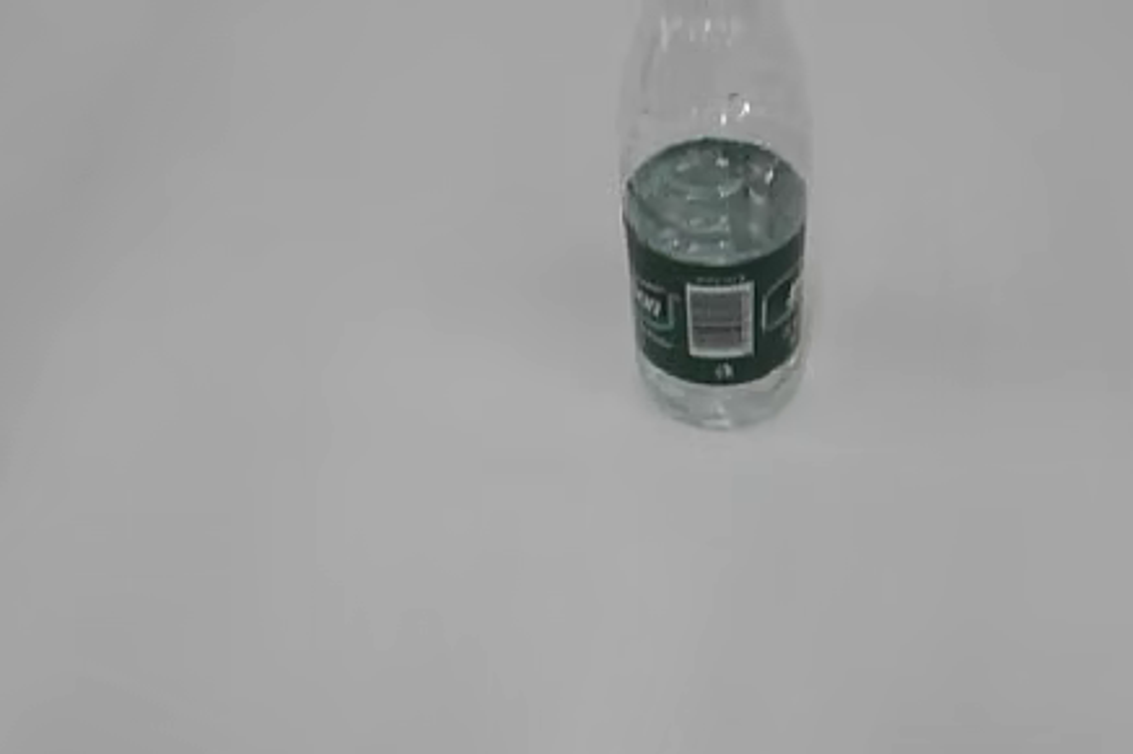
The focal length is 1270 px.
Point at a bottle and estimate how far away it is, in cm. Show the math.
Location: (714, 125)
Endpoints: (626, 209), (807, 209)
Size in the image = 807 - 626 = 181 px
Real size ≈ 5.5 cm
Depth = focal length · real size / size in the image = 1270 · 5.5 / 181 = 38.6 cm
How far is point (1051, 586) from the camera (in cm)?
41.3
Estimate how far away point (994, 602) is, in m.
0.409
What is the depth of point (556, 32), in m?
0.595
